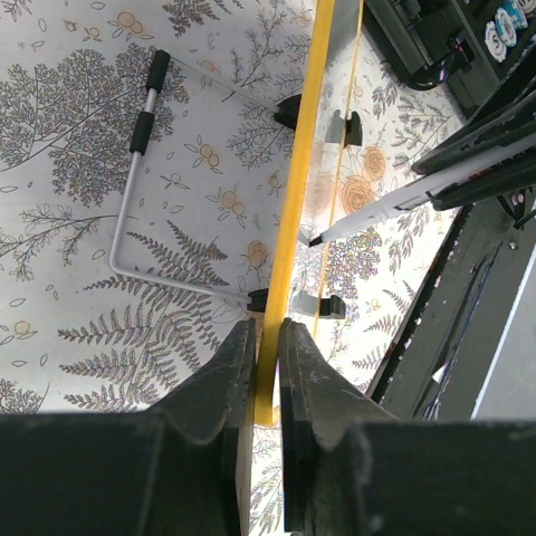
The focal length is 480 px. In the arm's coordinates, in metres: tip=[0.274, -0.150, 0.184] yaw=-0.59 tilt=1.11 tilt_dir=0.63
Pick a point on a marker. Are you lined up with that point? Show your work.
Marker: at (411, 195)
Spot straight below the gripper: (115, 333)
Gap right in the image ≈ 0.063 m
Gap up in the image ≈ 0.053 m
Image right, in the arm's axes = (cos(yaw), sin(yaw)) = (cos(-0.59), sin(-0.59)) = (0.831, -0.556)
Image up, in the arm's axes = (-sin(yaw), cos(yaw)) = (0.556, 0.831)
Move = gap right × image right + gap up × image up = 0.063 × (0.831, -0.556) + 0.053 × (0.556, 0.831) = (0.082, 0.009) m
New position = tip + move = (0.274, -0.150) + (0.082, 0.009) = (0.356, -0.141) m
Distance to move = √(0.082² + 0.009²) = 0.082 m
Lined up (within 0.02 m)? 0.082 ≥ 0.02, so no
